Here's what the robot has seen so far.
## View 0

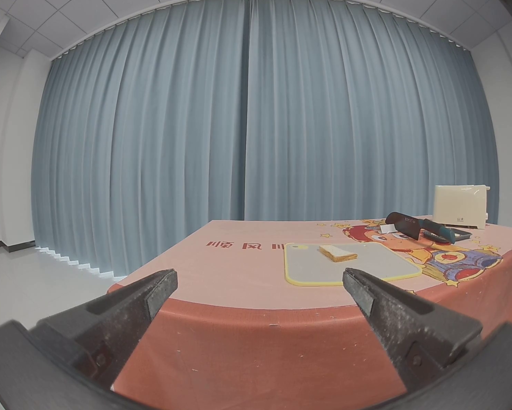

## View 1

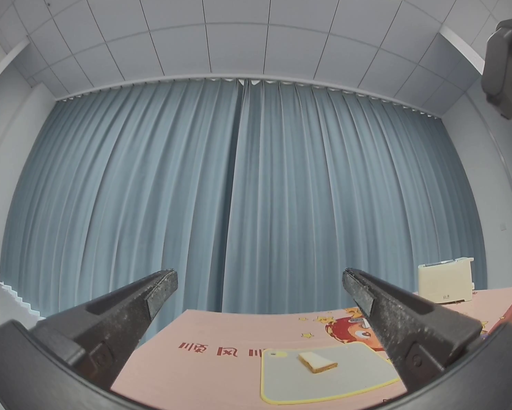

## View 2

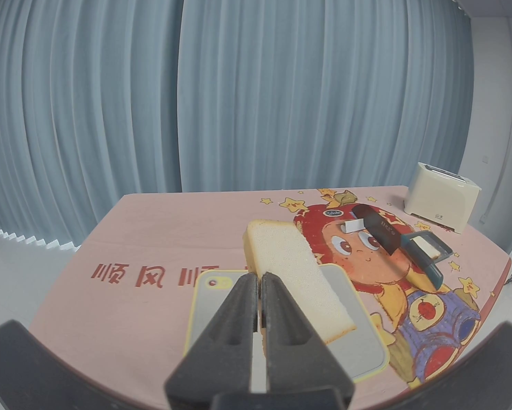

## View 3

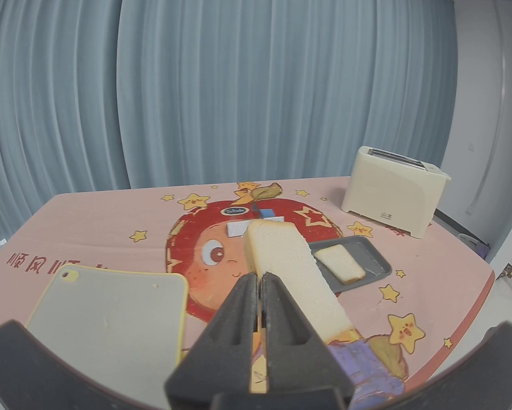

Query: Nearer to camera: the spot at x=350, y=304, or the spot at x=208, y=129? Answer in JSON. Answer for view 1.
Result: {"result": "spot at x=350, y=304"}
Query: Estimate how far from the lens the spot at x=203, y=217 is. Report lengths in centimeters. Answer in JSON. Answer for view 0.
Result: {"result_cm": 129.3}
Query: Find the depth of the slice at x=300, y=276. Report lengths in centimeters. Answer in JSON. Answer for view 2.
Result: {"result_cm": 9.7}
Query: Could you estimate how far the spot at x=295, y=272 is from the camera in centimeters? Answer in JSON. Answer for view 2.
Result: {"result_cm": 9.7}
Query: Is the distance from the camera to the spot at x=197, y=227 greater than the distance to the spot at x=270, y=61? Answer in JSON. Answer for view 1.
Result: {"result": false}
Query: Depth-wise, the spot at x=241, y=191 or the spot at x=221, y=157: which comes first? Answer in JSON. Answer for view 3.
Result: {"result": "spot at x=241, y=191"}
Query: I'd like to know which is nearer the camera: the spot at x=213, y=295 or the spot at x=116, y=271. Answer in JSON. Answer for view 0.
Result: {"result": "spot at x=213, y=295"}
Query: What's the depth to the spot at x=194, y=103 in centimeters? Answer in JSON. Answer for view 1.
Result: {"result_cm": 161.0}
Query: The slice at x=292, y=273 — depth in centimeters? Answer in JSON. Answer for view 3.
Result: {"result_cm": 9.6}
